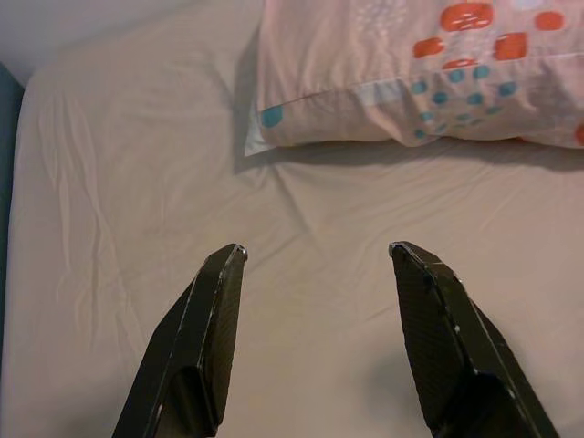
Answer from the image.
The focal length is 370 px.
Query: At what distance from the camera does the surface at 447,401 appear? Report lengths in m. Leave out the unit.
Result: 0.07
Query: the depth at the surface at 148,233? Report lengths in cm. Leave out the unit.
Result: 48
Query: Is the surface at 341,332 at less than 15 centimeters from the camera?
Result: no
